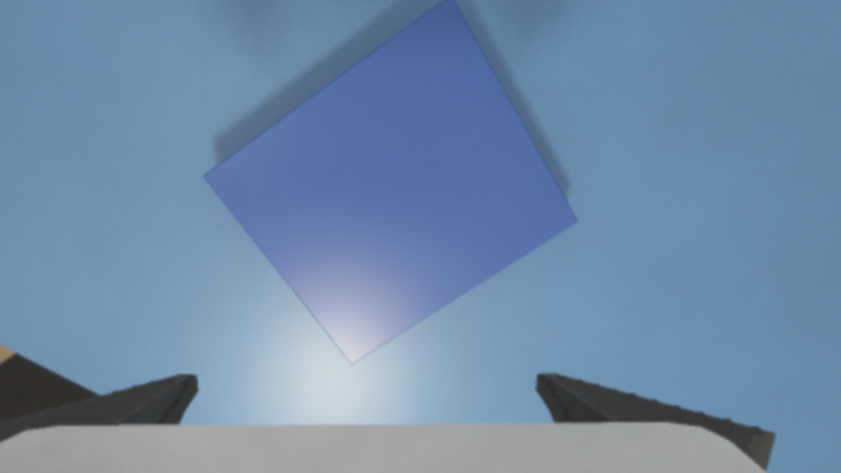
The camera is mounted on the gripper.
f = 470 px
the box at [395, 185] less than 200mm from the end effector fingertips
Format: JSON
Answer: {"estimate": true}
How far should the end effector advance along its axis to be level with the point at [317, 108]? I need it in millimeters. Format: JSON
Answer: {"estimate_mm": 115}
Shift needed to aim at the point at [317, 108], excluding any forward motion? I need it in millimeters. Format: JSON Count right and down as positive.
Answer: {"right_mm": -25, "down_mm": -84}
